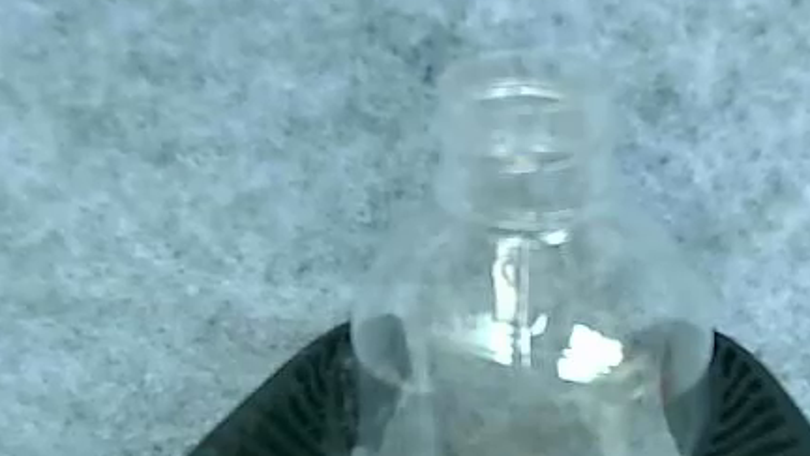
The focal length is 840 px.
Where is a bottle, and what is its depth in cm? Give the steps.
Position in the image: (529, 256)
Edges: (353, 343), (711, 343)
Span in pixels = 711 - 353 = 358 px
True span ≈ 4.9 cm
Distance = focal length · true span / span in pixels = 840 · 4.9 / 358 = 11.5 cm
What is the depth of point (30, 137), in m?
0.115
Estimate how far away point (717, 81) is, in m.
0.105
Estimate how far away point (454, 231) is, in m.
0.110
